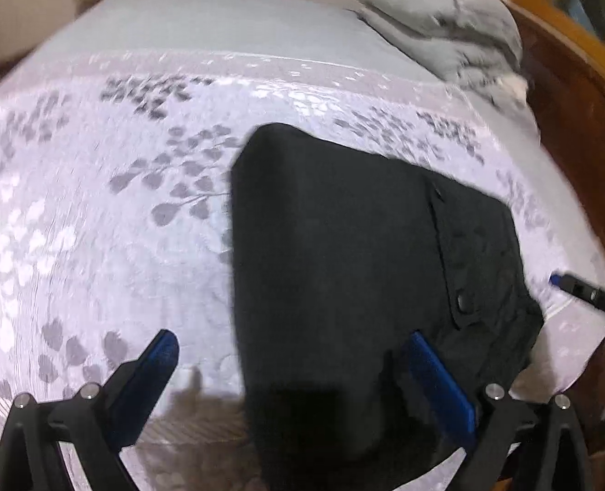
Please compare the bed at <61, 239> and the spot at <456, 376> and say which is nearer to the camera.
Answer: the spot at <456, 376>
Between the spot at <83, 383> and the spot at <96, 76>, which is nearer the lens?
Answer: the spot at <83, 383>
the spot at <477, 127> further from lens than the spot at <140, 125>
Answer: yes
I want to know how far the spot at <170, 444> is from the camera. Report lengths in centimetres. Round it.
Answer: 14 centimeters
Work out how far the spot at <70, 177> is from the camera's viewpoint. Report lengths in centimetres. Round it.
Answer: 22 centimeters
